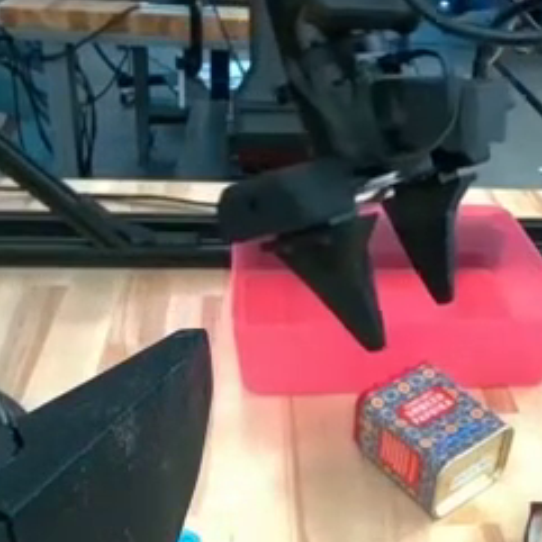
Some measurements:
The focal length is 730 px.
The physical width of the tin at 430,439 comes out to 0.093 m.
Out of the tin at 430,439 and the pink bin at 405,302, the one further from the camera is the pink bin.
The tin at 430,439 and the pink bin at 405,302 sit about 0.216 m from each other.
